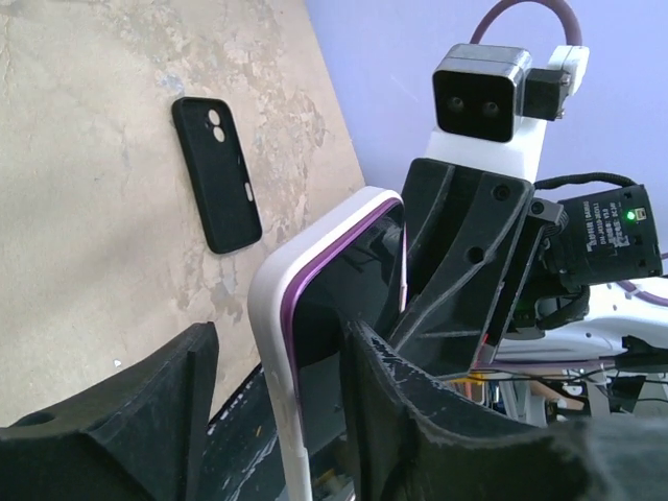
camera proximity the surface at 293,439 vs the surface at 243,309:
The surface at 293,439
camera proximity the surface at 47,339 vs the surface at 265,24:
The surface at 47,339
camera proximity the surface at 302,464 vs the surface at 86,75:
The surface at 302,464
true distance the surface at 302,464 to the surface at 293,439:
1.3 cm
depth at the surface at 217,85:
46.6 cm
